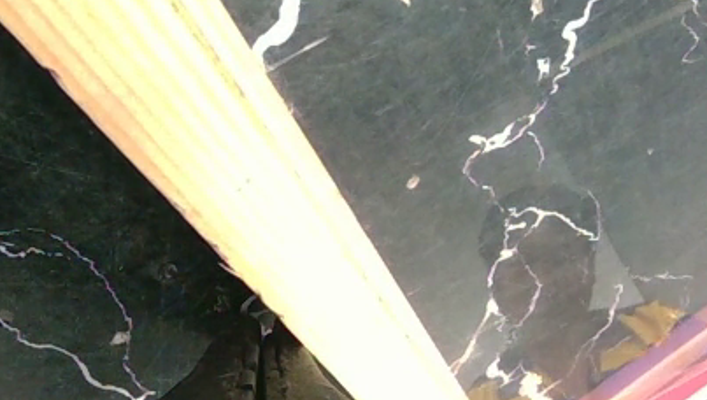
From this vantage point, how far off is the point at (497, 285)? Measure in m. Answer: ~0.188 m
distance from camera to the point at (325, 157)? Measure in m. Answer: ~0.130 m
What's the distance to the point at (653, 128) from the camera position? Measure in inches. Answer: ~7.1 in
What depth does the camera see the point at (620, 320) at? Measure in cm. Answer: ~24.1 cm
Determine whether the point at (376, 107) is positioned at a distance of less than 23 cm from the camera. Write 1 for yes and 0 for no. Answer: 1
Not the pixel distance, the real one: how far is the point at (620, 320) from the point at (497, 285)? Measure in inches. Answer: ~2.9 in
